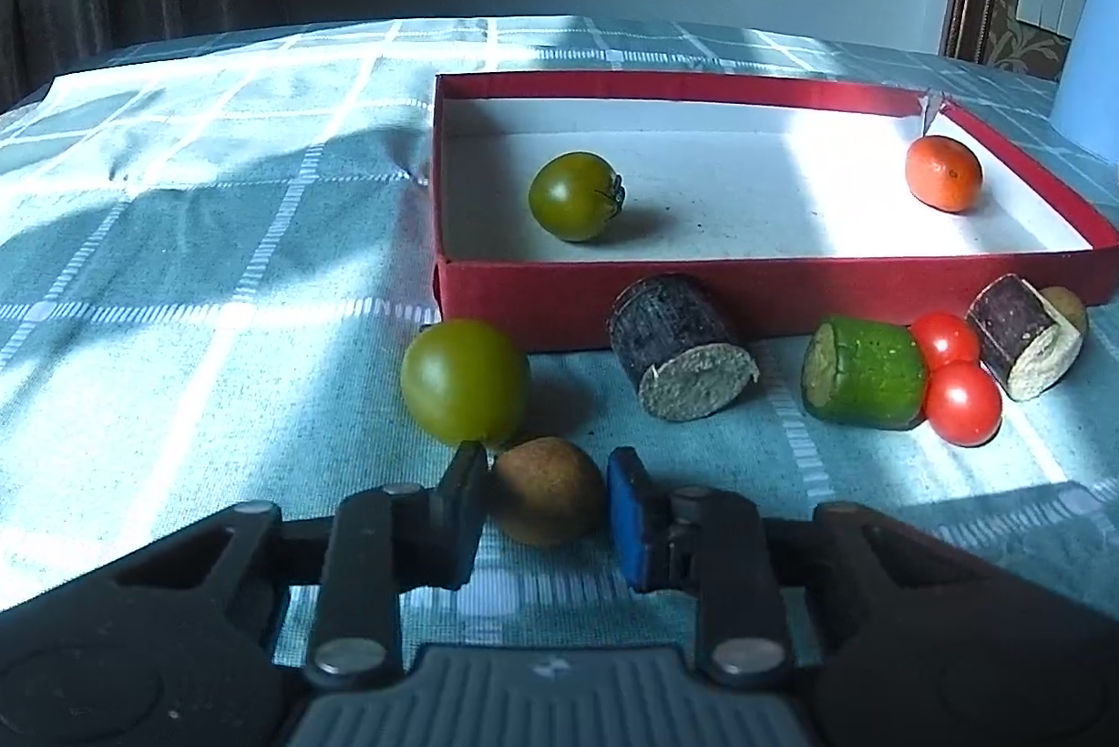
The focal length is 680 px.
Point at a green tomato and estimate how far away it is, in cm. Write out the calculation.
Location: (577, 193)
Endpoints: (544, 228), (608, 163)
Span in pixels = √((608 − 544)² + (228 − 163)²) = 91 px
Physical span ≈ 3.5 cm
Depth = focal length × physical span / span in pixels = 680 × 3.5 / 91 = 26.2 cm
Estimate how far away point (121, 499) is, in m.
0.149
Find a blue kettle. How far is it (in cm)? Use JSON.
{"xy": [1113, 115], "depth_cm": 43.1}
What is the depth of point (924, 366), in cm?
18.0
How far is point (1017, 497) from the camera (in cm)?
16.3
